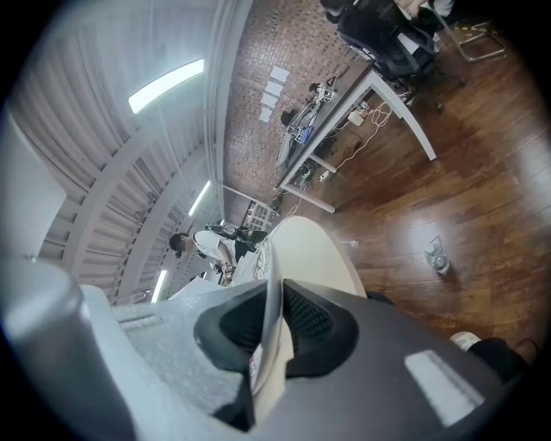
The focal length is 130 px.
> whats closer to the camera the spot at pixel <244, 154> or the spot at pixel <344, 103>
The spot at pixel <344, 103> is closer.
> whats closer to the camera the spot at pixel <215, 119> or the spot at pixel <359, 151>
The spot at pixel <359, 151> is closer.
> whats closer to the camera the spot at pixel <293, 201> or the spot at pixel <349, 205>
The spot at pixel <349, 205> is closer.
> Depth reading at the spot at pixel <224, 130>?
2.80 m, roughly.
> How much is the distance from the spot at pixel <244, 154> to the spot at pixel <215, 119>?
Best guess: 1.20 m.
